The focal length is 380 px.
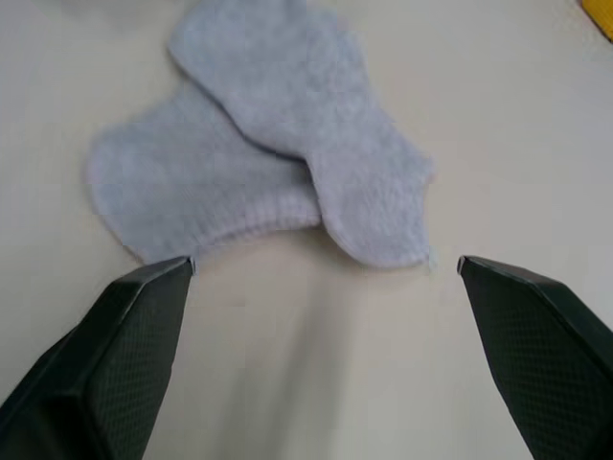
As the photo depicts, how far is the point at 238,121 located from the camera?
0.175 m

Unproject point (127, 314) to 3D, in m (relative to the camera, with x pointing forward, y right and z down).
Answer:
(0.066, -0.031, 0.015)

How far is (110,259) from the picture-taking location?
13.6 cm

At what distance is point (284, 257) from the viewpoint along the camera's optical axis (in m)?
0.151

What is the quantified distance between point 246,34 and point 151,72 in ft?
0.187

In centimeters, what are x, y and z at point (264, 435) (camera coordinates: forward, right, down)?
(12.2, -1.4, 6.8)

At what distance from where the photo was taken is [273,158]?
0.173 metres

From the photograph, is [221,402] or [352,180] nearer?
[221,402]

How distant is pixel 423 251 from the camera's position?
17.0cm

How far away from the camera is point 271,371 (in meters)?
0.132

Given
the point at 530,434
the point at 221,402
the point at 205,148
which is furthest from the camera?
the point at 205,148

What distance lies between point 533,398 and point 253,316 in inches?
3.65

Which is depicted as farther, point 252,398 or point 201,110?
point 201,110

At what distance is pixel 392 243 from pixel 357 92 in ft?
0.304

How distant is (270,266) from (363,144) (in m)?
0.084

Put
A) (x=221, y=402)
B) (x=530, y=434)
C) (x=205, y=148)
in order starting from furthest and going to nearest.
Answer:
(x=205, y=148) > (x=221, y=402) > (x=530, y=434)

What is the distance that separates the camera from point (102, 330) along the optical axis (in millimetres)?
62

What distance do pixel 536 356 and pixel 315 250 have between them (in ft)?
0.318

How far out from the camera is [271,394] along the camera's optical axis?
0.129 m

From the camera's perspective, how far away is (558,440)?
0.064m

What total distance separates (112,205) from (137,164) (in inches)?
0.83

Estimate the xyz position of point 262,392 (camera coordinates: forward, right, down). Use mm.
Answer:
(128, -15, 57)

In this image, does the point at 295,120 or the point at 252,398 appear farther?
the point at 295,120
